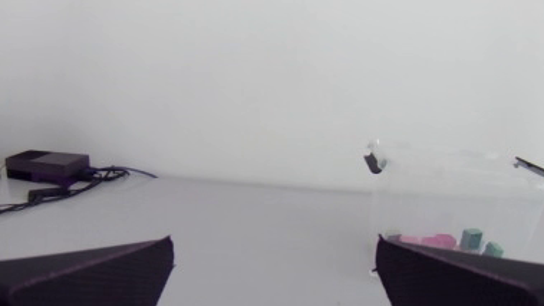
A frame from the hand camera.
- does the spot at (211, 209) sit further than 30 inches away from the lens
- No
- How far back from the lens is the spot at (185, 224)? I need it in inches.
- 22.2 inches
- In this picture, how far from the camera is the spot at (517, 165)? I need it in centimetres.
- 44.6 centimetres
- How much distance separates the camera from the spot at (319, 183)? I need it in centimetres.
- 81.5 centimetres
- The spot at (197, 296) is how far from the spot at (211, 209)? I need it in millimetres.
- 285 millimetres
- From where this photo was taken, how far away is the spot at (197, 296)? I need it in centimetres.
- 36.6 centimetres
